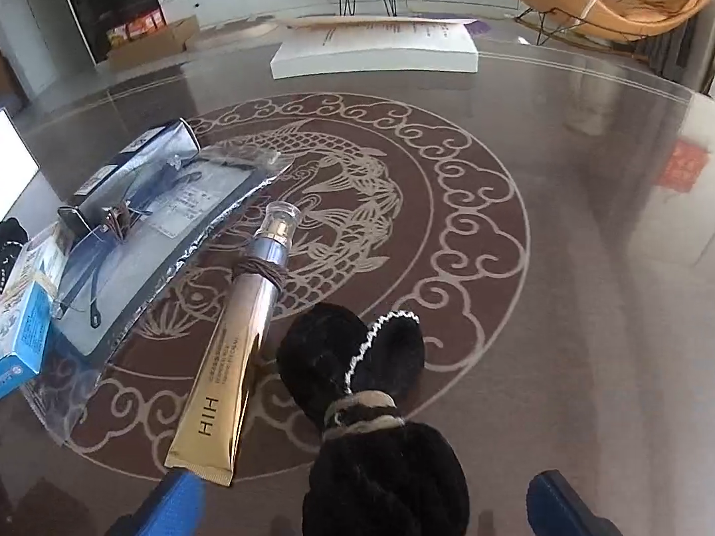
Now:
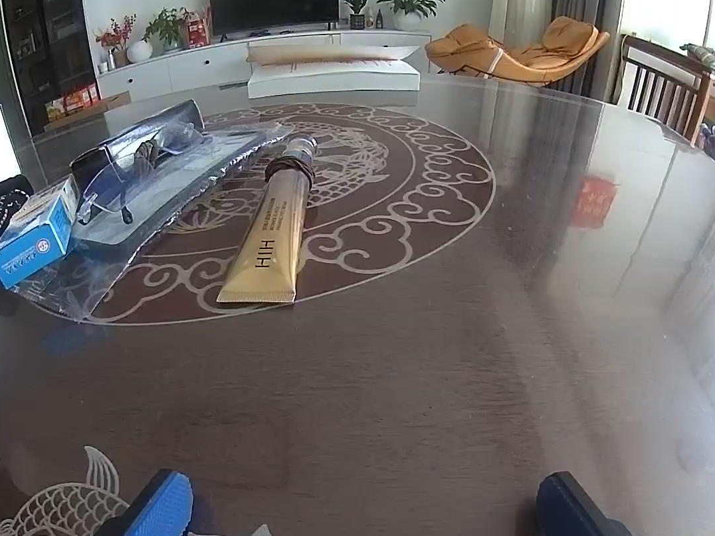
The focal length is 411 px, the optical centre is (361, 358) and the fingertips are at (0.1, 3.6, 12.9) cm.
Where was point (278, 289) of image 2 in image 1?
[217, 464]
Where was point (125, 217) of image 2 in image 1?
[93, 318]
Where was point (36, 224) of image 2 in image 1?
[8, 346]
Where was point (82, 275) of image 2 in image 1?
[66, 375]
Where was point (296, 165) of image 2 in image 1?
[260, 267]
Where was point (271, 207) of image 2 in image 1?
[221, 345]
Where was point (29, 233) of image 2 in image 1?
[4, 359]
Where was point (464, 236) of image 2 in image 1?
[446, 395]
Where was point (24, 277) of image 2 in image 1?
[8, 392]
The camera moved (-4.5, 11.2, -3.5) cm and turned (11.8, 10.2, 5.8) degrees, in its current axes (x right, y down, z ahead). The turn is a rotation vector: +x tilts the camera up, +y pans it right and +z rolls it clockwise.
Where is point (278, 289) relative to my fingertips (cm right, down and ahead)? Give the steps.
Same point in image 1: (217, 464)
Lens distortion: small
Without the rotation = (217, 464) rotated by (-11.8, -10.2, -5.8) degrees = (129, 596)
Shift in y = 596 − 289 = 307 px
Pixels from centre = 596 − 358 = 238 px
Depth = (focal length × move down − pixels from centre × move ahead) ÷ shift = (411 × 11.2 − 238 × (-3.5)) ÷ 307 = (4603.2 − (-833)) ÷ 307 = 5436.2 ÷ 307 = 17.7 cm
Right of the camera ≈ -3.7 cm
Down from the camera ≈ -3.1 cm
Offset = (right, down, depth) − fingertips = (-3.7, -3.1, 17.7) − (0.1, 3.6, 12.9) = (-3.8, -6.7, 4.8) cm
Is that point where the fingertips would close? no
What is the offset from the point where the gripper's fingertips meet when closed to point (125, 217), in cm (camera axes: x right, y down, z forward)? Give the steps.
Same point in image 1: (93, 318)
Lens distortion: too large to triangulate
Depth ≈ 19.7 cm
Right of the camera ≈ -13.5 cm
Down from the camera ≈ -8.1 cm
Offset = (right, down, depth) − fingertips = (-13.5, -8.1, 19.7) − (0.1, 3.6, 12.9) = (-13.6, -11.7, 6.8) cm
Is that point where the fingertips would close? no
